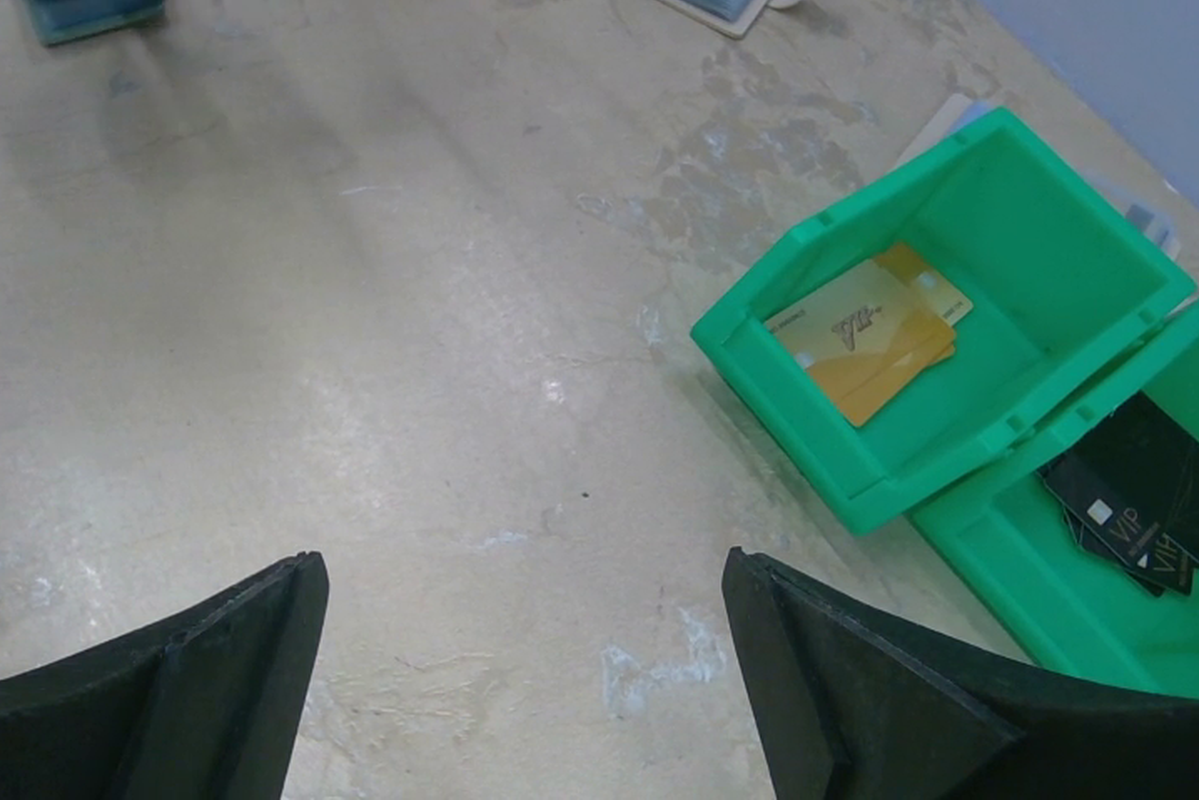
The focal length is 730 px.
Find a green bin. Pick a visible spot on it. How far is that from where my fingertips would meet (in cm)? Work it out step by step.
Where the fingertips would meet: pixel (524, 586), depth ~ 14.6 cm
Green bin: pixel (1071, 283), depth ~ 35.2 cm
Forward = object depth - fingertip depth = 35.2 - 14.6 = 20.6 cm
Right of the fingertips ~ 26.5 cm
Down from the fingertips ~ -9.7 cm
Total distance = sqrt(forward**2 + right**2 + down**2) = sqrt(20.6**2 + 26.5**2 + (-9.7)**2) = 34.9 cm
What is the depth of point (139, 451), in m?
0.332
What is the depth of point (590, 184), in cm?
40.8
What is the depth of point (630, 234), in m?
0.398
